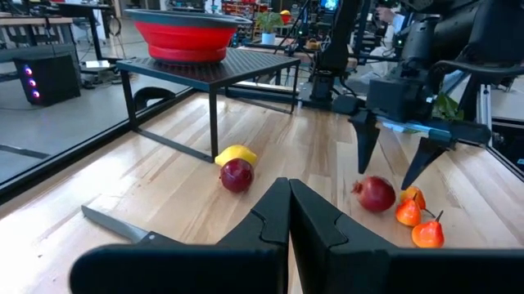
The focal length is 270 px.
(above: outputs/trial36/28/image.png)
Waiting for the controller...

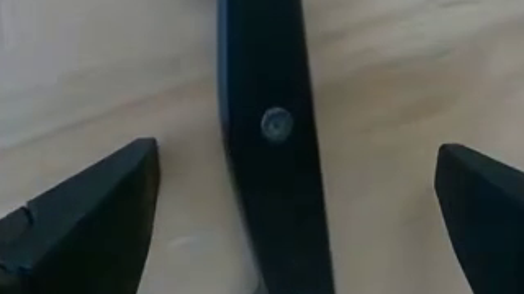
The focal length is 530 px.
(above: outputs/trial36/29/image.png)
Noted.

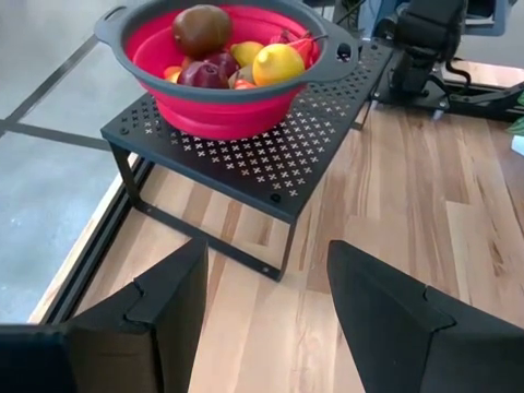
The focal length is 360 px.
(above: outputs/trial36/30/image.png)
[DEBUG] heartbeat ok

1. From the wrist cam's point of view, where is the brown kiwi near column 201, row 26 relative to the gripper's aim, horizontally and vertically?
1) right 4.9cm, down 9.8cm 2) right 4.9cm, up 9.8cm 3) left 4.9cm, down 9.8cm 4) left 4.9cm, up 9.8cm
4) left 4.9cm, up 9.8cm
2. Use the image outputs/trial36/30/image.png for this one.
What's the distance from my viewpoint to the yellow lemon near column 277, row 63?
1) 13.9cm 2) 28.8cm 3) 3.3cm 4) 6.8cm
2) 28.8cm
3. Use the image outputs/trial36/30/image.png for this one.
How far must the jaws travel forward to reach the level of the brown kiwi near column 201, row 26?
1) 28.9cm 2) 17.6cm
1) 28.9cm
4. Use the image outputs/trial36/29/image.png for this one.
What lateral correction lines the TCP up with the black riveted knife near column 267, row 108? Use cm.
left 0.6cm
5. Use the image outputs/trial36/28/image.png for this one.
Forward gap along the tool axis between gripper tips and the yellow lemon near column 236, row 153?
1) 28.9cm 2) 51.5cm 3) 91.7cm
1) 28.9cm
